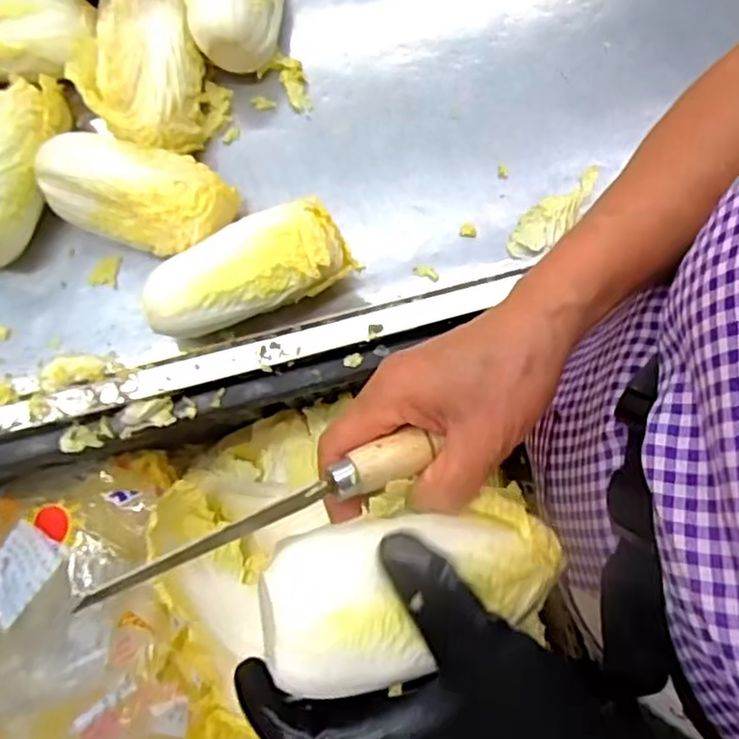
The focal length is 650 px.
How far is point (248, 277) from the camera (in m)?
0.429
